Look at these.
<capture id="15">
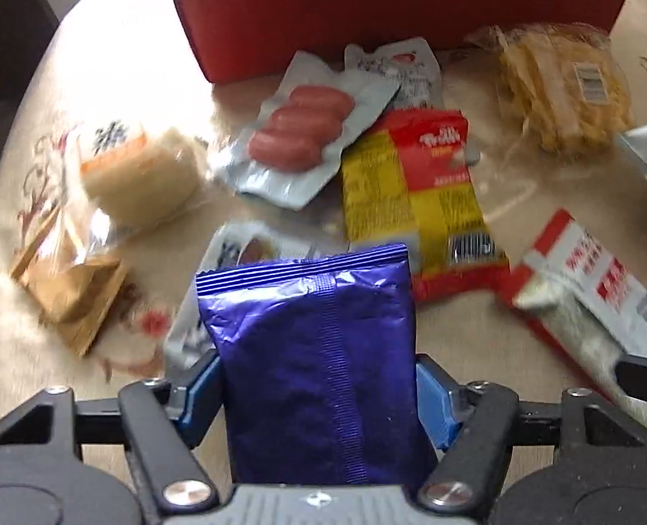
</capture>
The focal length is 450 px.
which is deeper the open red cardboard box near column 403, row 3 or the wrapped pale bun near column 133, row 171 open red cardboard box
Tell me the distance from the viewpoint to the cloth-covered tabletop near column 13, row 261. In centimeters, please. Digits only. 20.4
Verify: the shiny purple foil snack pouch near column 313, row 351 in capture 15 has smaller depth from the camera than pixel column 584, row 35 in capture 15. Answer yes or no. yes
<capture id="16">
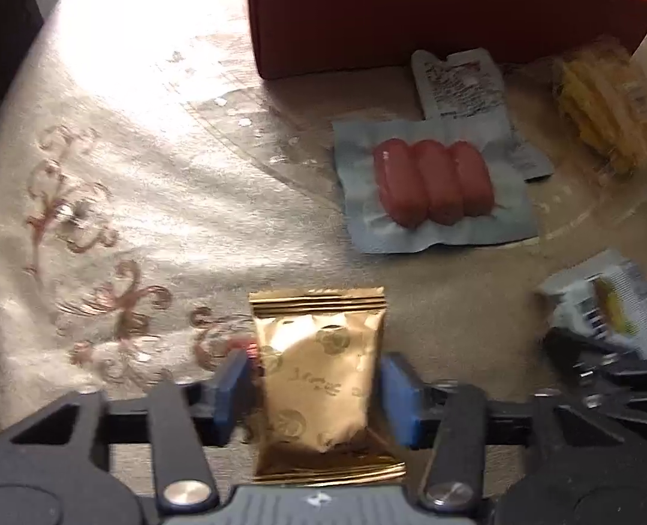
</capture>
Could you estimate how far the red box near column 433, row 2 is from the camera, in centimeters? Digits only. 19.2
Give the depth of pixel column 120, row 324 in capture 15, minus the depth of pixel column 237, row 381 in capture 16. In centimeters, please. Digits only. 7.2
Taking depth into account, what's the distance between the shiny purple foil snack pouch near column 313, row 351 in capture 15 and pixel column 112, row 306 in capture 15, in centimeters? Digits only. 11.2
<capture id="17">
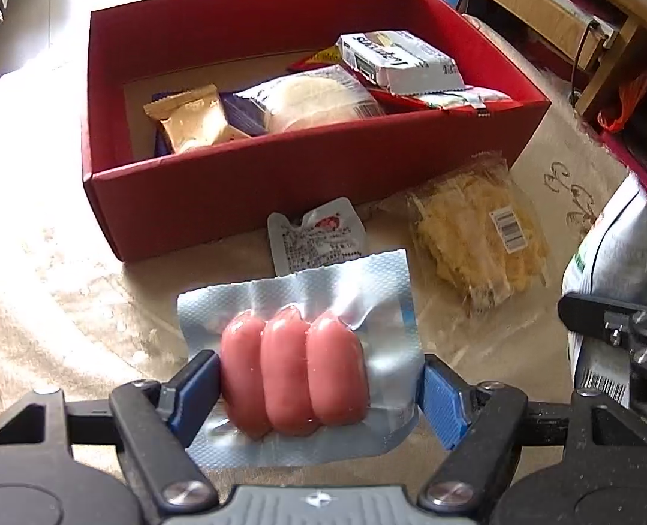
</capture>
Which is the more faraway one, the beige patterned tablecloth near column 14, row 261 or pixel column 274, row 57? pixel column 274, row 57
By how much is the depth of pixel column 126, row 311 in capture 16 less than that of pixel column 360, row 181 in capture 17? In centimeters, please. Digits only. 8.4
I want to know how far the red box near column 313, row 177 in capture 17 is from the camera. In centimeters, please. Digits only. 22.9
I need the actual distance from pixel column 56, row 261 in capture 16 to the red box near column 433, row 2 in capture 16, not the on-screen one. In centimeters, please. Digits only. 21.7
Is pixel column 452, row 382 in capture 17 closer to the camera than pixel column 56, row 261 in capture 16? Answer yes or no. yes
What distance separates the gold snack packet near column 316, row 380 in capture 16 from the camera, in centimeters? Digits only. 14.2
